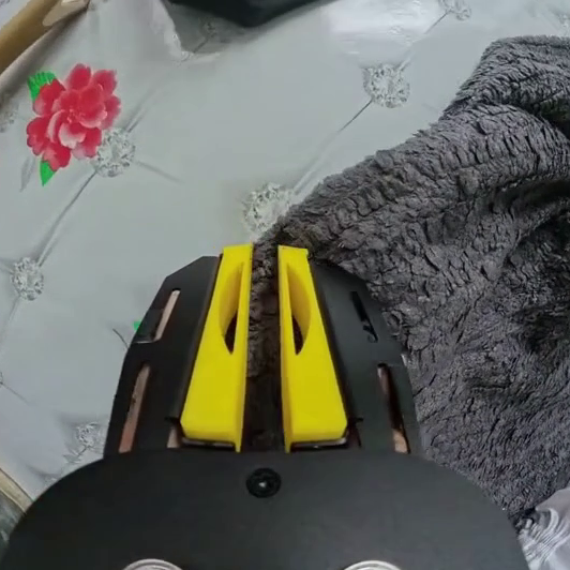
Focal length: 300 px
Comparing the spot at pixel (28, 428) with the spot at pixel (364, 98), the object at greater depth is the spot at pixel (28, 428).
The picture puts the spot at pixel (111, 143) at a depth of 174 millimeters.
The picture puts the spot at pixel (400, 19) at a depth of 168 millimeters.
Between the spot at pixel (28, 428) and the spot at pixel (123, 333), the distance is 178 millimeters.
